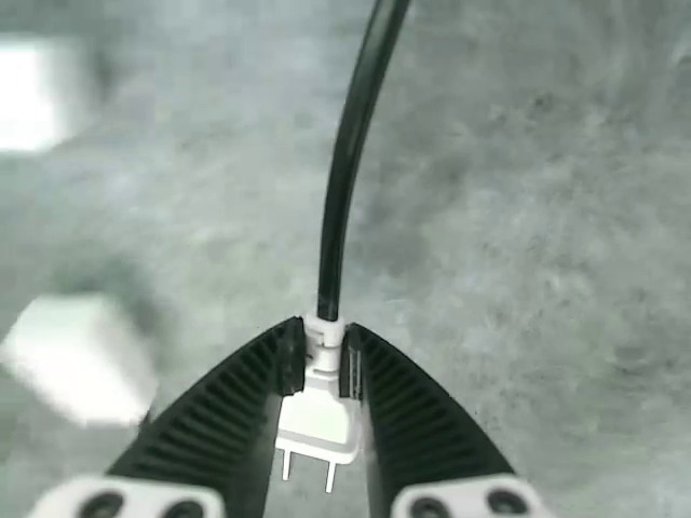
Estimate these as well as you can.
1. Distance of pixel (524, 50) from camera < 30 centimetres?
yep
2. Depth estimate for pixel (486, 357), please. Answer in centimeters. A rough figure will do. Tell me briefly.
Looks like 19 centimetres.
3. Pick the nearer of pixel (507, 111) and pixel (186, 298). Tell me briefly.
Pixel (507, 111) is the nearer one.
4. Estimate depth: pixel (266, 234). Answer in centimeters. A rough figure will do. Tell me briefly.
Close to 17 centimetres.
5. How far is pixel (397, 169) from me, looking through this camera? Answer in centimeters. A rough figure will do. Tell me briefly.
Maybe 15 centimetres.
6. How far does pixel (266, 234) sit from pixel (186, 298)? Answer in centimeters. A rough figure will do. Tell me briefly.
Close to 4 centimetres.
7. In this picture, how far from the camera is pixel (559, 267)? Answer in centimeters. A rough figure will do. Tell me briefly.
17 centimetres, roughly.
